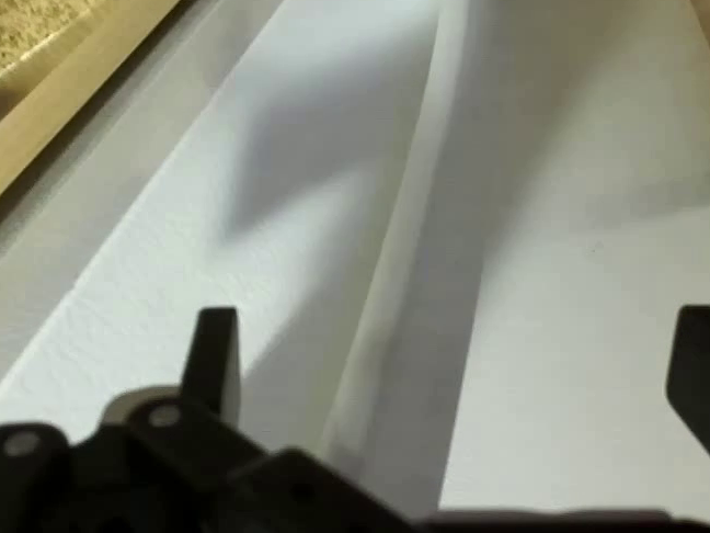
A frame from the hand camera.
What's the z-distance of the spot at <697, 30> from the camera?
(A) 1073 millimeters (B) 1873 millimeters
A
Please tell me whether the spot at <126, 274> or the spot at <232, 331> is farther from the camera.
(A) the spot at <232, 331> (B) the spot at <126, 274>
B
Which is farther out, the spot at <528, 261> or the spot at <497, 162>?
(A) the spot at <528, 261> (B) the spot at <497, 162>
A
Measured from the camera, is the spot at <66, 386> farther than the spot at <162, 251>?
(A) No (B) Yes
A
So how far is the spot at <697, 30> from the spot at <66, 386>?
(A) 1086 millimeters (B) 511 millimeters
A
